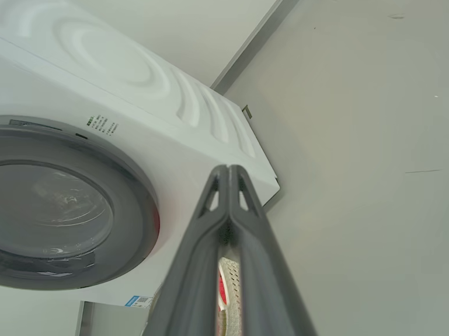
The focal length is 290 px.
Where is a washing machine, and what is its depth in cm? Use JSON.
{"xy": [38, 141], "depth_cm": 44.6}
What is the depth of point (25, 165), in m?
0.490
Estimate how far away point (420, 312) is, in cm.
38.5
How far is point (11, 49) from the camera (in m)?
0.427
